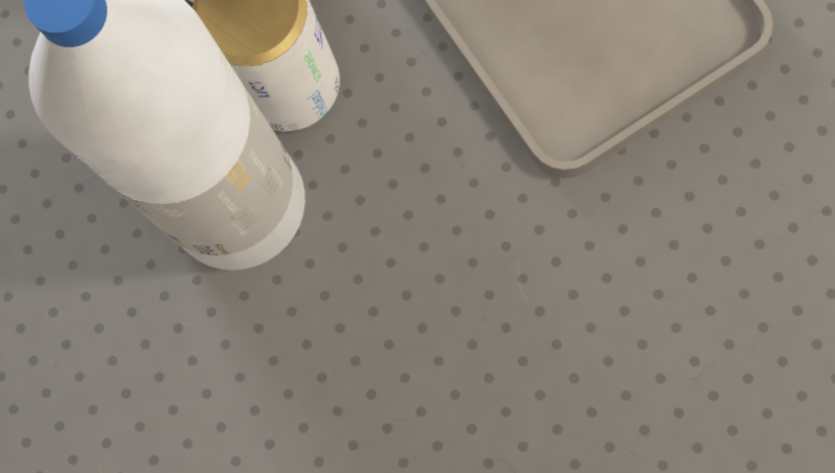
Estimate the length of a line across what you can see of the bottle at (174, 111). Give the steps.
Real size ≈ 8.6 cm
Endpoints: (90, 167), (235, 72)
Apparent size = √((235 - 90)² + (167 - 72)²) = 173 px
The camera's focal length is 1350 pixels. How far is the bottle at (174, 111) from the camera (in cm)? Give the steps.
Depth = focal length · real size / apparent size = 1350 · 8.6 / 173 = 67.1 cm
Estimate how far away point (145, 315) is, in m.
0.84
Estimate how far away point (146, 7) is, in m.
0.60
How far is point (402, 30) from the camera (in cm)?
86.9
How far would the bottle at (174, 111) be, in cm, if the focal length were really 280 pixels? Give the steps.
Depth = focal length · real size / apparent size = 280 · 8.6 / 173 = 13.9 cm
